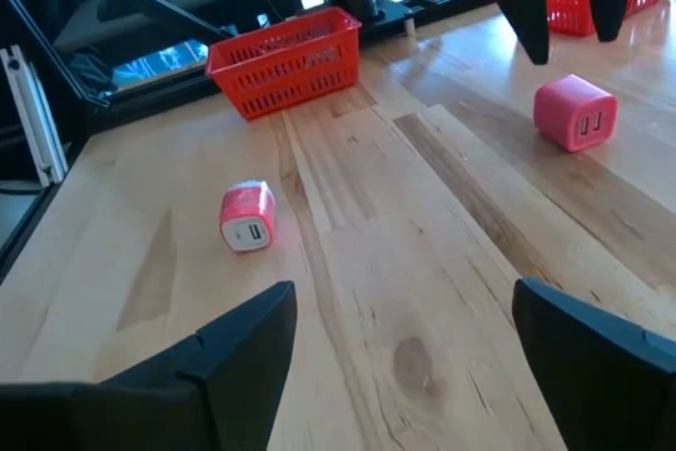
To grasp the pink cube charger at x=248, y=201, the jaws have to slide left.
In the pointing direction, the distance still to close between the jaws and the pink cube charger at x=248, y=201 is 13.9 centimeters.
